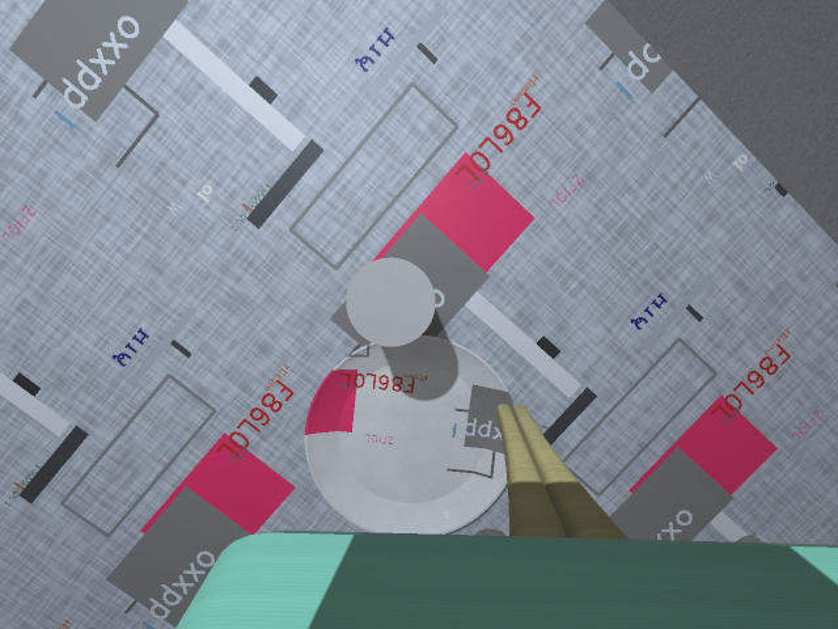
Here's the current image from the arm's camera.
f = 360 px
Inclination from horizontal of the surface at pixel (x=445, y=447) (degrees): 0
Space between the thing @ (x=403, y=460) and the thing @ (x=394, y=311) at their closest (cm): 0.8
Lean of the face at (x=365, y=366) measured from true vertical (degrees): 65
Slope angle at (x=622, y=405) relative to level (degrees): 0
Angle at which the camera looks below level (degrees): 83
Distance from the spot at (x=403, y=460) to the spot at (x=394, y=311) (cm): 15.1
